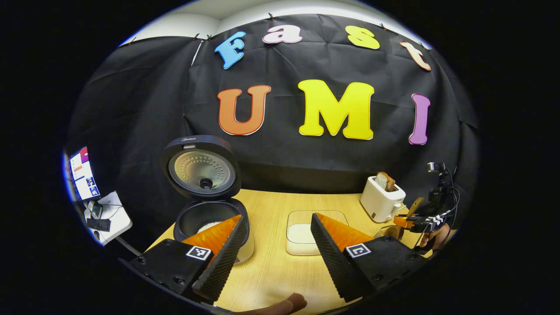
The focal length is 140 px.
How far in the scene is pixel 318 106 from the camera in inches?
20.52

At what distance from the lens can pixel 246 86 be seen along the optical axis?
23.75 inches

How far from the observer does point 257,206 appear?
58.7cm

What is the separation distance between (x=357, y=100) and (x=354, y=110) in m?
0.05

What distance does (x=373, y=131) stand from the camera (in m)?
0.48

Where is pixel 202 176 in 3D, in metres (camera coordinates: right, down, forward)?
(-0.213, 0.053, 0.345)

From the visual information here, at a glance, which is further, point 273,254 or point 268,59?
point 268,59

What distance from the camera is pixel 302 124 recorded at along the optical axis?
0.58 meters

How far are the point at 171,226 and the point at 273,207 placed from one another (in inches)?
18.01

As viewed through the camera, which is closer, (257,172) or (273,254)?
(273,254)

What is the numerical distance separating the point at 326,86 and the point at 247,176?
24.69 inches

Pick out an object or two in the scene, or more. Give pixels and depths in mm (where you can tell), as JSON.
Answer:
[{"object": "wire chopstick holder", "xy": [387, 232]}, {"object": "white toaster", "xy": [382, 201], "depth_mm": 397}, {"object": "wooden spoon", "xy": [415, 205]}, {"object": "rice cooker", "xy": [210, 218], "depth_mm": 378}]

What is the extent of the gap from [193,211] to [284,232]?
12.32 inches

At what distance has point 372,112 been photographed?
448mm

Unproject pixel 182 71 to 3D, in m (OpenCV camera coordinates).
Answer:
(-0.638, -0.658, 0.557)

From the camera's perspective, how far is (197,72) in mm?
607

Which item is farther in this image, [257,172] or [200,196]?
[257,172]

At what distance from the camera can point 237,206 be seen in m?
0.38
